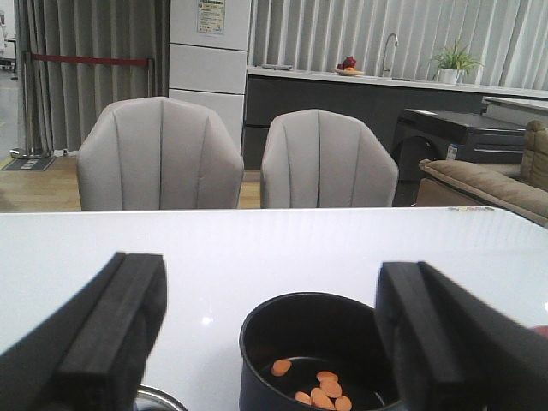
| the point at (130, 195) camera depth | 1.3 metres. |
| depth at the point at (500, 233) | 1.0 metres. |
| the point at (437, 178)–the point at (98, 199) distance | 1.4 metres. |
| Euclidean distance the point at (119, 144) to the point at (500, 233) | 1.0 metres. |
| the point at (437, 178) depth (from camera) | 1.8 metres. |
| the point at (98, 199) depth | 1.2 metres. |
